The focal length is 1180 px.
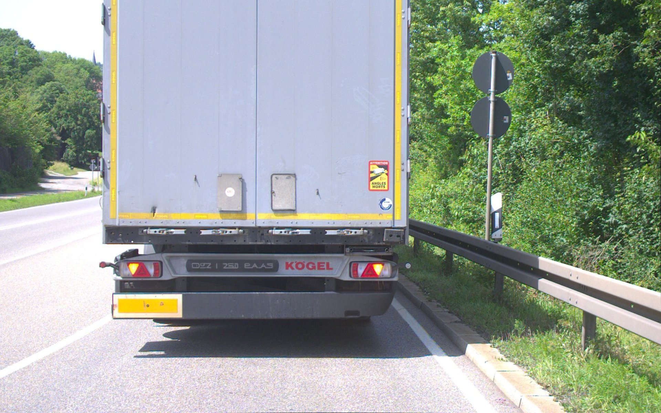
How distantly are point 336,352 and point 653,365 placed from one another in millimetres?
2763

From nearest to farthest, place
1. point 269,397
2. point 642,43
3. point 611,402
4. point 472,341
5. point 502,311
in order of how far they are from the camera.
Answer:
point 611,402 → point 269,397 → point 472,341 → point 502,311 → point 642,43

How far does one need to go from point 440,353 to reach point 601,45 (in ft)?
24.5

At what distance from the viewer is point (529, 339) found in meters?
10.6

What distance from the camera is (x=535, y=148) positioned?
23.5m

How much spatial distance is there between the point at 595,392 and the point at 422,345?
10.6ft

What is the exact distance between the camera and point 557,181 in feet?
65.9

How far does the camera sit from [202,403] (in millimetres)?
8113

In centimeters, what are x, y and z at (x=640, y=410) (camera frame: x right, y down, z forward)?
(180, 120, 680)

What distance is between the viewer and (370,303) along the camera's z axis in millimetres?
9886

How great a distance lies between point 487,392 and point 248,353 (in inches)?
99.5

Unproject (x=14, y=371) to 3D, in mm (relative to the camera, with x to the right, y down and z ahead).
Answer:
(-2446, 1311, 9198)

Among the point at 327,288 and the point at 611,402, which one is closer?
the point at 611,402

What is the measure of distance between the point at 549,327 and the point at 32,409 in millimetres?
5596

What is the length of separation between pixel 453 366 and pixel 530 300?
147 inches

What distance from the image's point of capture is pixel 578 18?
655 inches

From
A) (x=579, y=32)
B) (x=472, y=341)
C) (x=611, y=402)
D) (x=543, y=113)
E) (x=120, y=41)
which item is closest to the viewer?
(x=611, y=402)

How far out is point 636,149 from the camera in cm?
1726

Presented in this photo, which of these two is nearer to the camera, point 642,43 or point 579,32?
point 642,43

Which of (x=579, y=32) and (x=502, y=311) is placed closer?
(x=502, y=311)

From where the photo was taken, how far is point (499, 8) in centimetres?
3292

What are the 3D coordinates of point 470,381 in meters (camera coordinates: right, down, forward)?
(1.09, 1.36, 8.99)

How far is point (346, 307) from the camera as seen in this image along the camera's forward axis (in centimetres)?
988
